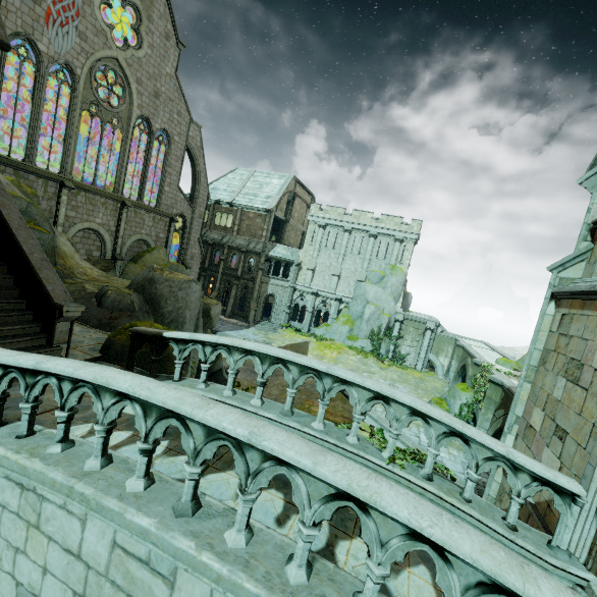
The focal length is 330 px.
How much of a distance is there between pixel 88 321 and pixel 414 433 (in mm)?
18949

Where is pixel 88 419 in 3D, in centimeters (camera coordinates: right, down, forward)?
(-377, 216, 577)

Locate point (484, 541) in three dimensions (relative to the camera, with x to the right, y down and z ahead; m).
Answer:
(1.53, 2.01, 2.68)

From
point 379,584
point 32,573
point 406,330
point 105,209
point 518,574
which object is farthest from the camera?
point 406,330

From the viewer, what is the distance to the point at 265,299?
41.9 meters

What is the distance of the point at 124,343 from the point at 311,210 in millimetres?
36549

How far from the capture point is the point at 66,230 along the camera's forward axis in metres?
22.9

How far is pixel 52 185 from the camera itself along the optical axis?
70.3ft

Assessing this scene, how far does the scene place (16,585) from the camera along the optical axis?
163 inches

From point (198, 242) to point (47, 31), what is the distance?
20.2 metres

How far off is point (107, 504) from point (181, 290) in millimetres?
10292

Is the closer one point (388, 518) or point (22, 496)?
point (388, 518)

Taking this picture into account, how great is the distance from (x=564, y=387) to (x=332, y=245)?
36222 millimetres

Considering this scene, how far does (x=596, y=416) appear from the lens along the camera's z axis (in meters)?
5.49

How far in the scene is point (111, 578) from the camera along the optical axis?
3.62 m

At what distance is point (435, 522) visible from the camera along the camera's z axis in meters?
2.68

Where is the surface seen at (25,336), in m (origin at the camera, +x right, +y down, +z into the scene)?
(-6.25, 0.88, 7.40)

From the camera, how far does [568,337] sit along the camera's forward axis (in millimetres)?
7088

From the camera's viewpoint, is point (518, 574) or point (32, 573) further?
point (32, 573)

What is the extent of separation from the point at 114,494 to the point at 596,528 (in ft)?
21.8

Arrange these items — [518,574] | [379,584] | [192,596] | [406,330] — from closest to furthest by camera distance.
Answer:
[518,574] → [379,584] → [192,596] → [406,330]

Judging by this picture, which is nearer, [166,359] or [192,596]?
[192,596]

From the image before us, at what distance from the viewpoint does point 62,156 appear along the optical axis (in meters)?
21.9
